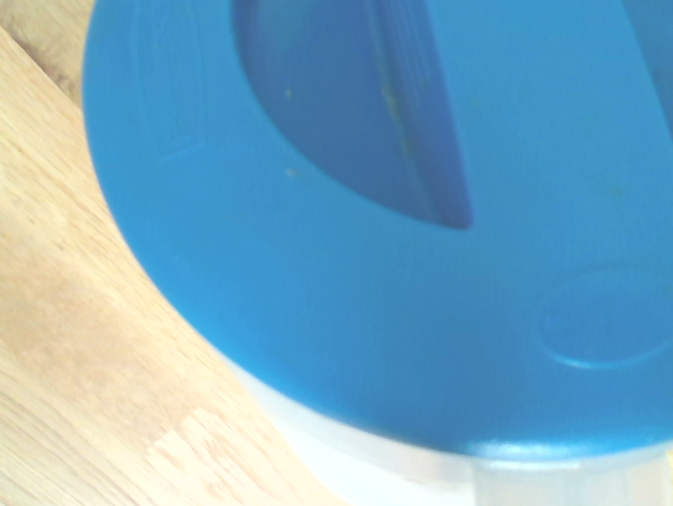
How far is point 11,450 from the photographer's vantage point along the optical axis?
371mm

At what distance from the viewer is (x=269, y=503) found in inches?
16.24

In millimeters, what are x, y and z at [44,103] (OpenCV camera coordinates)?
(-128, -66, 319)

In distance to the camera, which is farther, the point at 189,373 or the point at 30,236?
the point at 189,373

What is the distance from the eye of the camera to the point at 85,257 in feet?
1.134

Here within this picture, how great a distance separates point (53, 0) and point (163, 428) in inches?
8.49

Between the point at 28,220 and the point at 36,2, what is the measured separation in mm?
96

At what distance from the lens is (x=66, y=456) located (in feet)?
1.242

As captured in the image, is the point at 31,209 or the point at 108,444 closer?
the point at 31,209

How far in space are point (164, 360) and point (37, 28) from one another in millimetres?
168

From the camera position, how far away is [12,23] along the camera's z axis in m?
0.306

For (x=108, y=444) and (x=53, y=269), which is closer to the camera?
(x=53, y=269)

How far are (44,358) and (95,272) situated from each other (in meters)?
0.052

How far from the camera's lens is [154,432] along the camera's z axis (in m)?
0.384

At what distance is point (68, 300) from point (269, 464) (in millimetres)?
142

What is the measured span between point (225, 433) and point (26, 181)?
16.5 cm

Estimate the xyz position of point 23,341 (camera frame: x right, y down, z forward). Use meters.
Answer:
(-0.152, 0.043, 0.353)

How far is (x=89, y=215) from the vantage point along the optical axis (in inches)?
13.35

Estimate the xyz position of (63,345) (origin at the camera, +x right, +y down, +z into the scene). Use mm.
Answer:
(-134, 45, 358)

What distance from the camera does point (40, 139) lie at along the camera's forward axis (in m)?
0.324

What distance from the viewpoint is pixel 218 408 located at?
1.267ft
